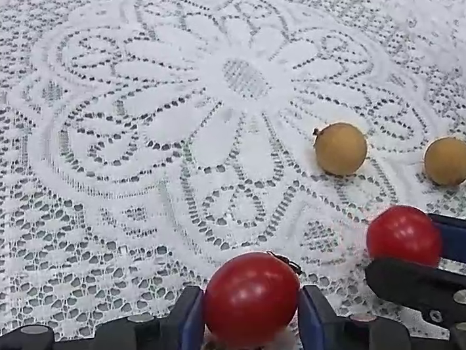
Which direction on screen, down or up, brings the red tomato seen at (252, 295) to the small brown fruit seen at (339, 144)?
up
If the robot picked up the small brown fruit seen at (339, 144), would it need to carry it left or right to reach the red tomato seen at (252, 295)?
left
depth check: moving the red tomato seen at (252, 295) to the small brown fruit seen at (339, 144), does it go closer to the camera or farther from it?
farther
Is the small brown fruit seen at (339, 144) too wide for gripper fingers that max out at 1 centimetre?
Yep.
